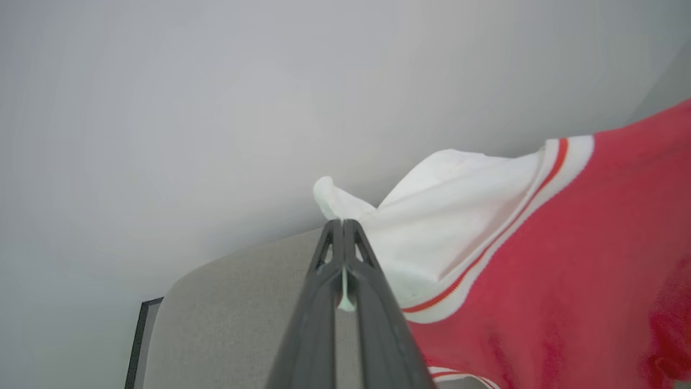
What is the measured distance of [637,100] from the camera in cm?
42.1

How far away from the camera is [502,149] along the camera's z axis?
486 millimetres

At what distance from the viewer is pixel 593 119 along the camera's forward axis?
1.468 ft
